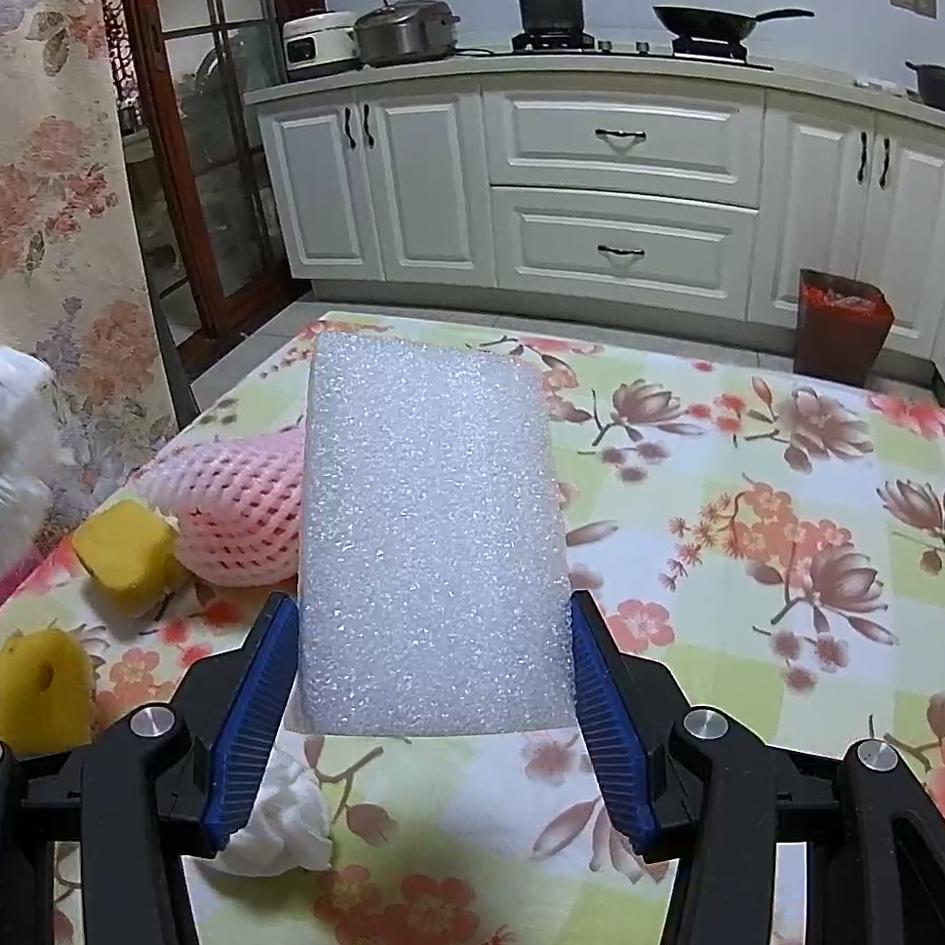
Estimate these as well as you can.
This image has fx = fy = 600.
The white foam block: how wide in centimeters? Reply in plain English.
The white foam block: about 5.1 cm.

depth of the white foam block
(Unit: centimeters) Reply in plain English.
The camera is 11.0 cm from the white foam block.

